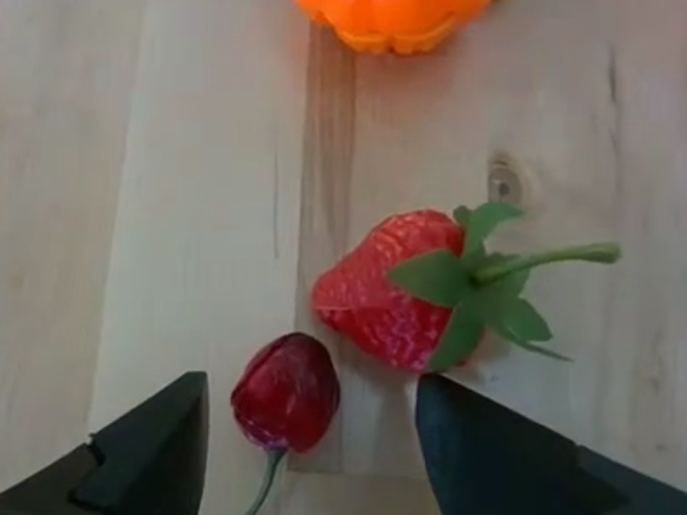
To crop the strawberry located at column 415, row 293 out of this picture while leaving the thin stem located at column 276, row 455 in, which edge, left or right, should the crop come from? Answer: right
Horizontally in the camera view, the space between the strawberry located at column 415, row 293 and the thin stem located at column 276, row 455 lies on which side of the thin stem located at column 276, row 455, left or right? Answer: right
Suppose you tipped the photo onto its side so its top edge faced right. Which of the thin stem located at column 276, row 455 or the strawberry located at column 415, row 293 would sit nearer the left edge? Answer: the thin stem
